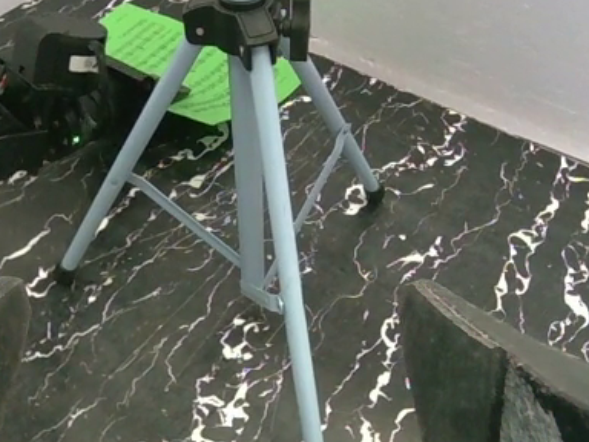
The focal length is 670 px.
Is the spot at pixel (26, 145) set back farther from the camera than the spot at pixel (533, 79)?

No.

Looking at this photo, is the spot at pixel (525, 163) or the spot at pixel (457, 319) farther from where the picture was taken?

The spot at pixel (525, 163).

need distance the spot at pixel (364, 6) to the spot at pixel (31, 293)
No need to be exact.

Around 48 cm.

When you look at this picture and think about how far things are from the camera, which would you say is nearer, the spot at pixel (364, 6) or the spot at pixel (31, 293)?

The spot at pixel (31, 293).

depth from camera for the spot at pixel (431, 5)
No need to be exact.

Around 72 cm.

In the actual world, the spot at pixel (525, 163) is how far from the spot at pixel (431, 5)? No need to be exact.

Around 19 cm.

